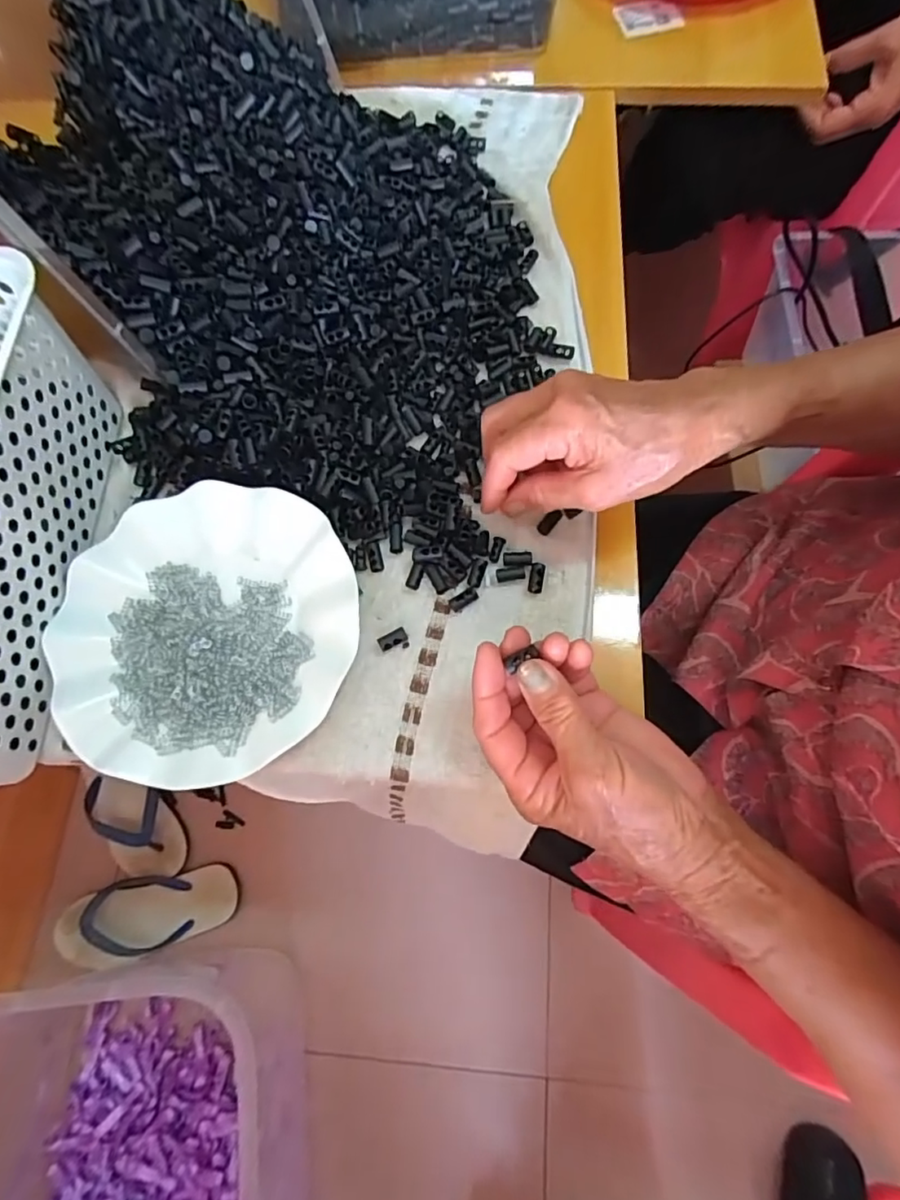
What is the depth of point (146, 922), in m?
0.724
